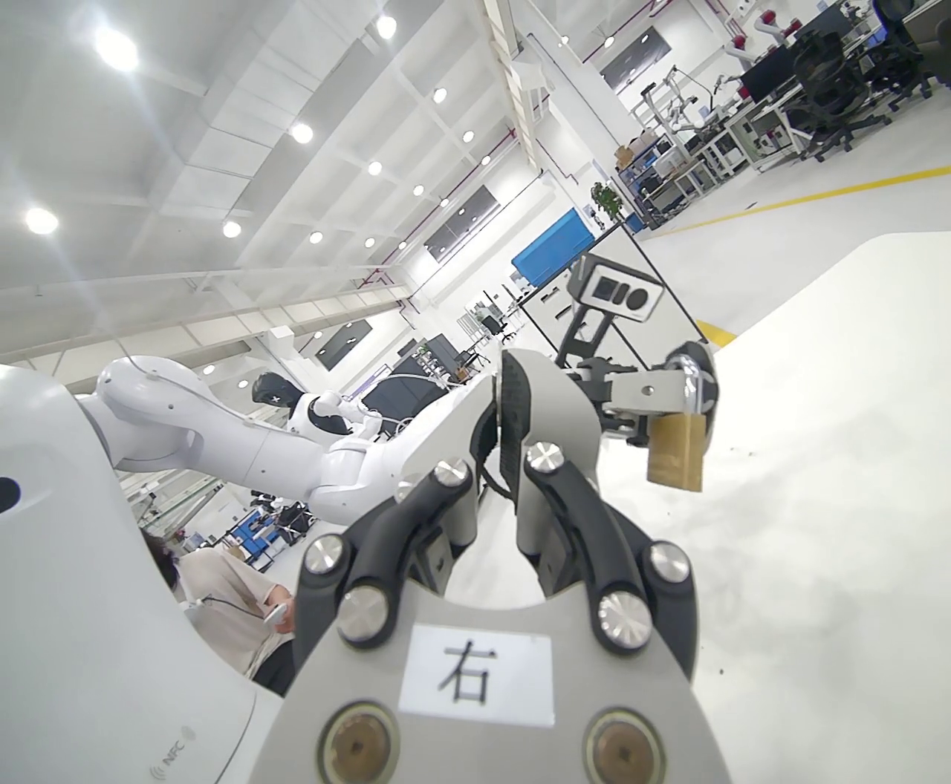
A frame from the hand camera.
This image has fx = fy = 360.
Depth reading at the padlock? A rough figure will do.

0.16 m

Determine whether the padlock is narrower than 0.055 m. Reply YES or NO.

YES

